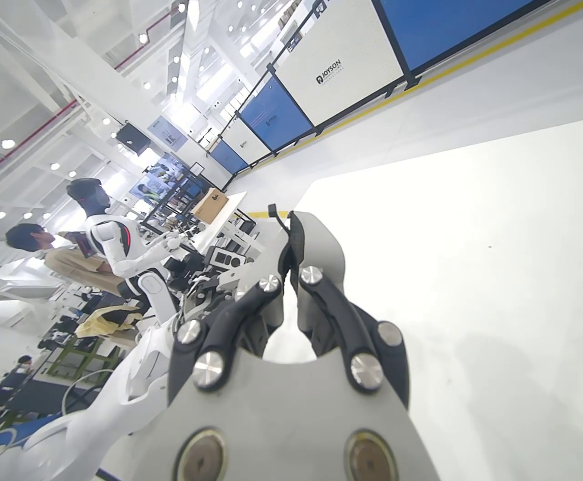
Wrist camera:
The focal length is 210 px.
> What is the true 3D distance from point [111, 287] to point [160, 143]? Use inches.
127 in
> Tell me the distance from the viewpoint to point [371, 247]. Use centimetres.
41 cm
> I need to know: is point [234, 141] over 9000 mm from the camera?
no
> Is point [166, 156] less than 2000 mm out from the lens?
no
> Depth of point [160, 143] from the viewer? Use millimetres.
3618 mm
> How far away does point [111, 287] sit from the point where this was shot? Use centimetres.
136 cm
